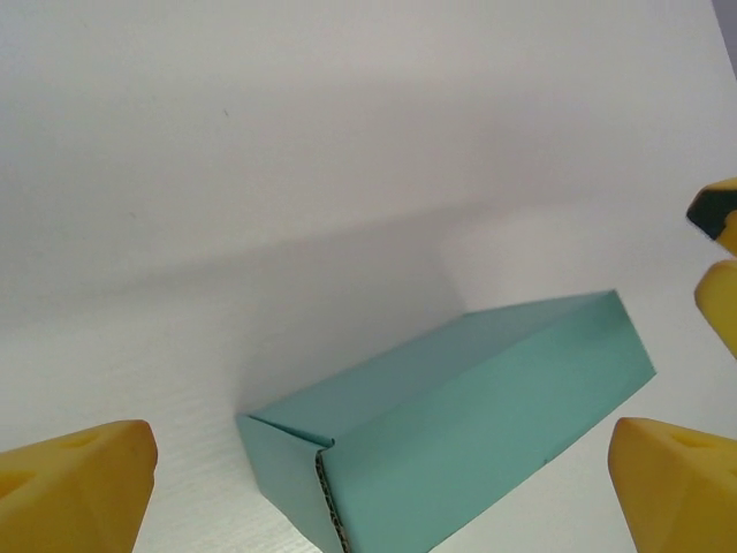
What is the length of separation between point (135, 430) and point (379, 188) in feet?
0.669

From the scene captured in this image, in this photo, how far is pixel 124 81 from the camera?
0.210 metres

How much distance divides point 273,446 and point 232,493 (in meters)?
0.059

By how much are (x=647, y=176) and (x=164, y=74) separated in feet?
1.326

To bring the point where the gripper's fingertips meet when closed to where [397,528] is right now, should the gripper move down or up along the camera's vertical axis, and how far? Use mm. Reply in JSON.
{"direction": "down", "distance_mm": 36}

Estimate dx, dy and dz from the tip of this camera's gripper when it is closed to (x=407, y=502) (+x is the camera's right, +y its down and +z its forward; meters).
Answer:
(0.010, 0.030, 0.036)

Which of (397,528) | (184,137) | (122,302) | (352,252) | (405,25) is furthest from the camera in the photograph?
(405,25)

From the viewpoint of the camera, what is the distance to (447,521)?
0.133 m

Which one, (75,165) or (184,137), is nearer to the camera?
(75,165)

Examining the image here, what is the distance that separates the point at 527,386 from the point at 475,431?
28 millimetres

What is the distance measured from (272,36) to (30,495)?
25.0cm

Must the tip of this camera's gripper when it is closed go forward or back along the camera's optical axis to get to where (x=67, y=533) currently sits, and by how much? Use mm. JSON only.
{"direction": "back", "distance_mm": 24}

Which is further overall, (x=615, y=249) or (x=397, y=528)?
(x=615, y=249)

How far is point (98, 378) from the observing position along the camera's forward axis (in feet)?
0.606

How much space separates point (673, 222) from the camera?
416mm

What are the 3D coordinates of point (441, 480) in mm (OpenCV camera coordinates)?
(23, 61, 135)

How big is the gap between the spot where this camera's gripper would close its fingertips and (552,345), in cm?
10.2

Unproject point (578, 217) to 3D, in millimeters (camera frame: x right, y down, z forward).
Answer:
(167, -46, 351)

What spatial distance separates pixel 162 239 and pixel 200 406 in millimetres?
78

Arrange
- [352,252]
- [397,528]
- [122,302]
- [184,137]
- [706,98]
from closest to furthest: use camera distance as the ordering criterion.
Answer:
[397,528] → [122,302] → [184,137] → [352,252] → [706,98]

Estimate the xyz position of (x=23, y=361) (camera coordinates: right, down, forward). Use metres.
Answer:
(-0.133, 0.033, 0.174)

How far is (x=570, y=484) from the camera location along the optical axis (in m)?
0.299

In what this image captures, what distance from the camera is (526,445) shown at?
15.2cm

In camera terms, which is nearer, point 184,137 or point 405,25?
point 184,137

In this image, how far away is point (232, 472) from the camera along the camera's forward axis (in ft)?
0.664

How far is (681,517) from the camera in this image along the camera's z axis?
0.236 feet

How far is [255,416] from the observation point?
195 mm
